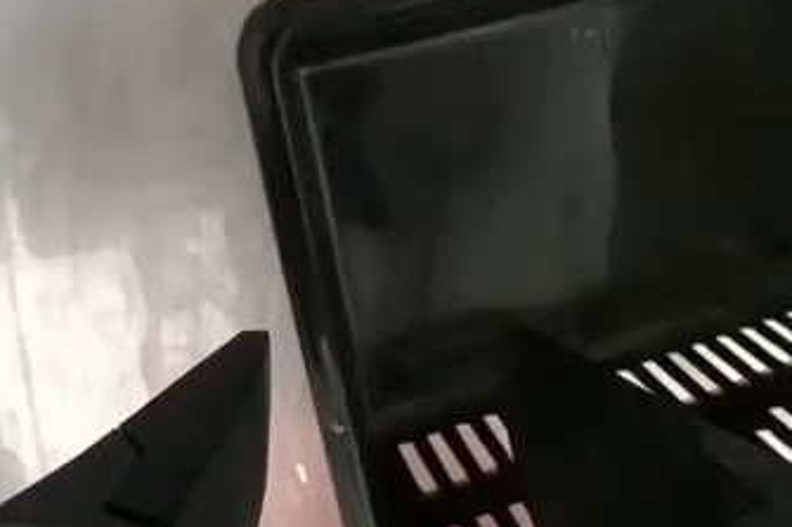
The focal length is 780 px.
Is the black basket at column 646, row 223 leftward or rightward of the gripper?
right
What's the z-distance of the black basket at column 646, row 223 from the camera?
17.4 centimetres
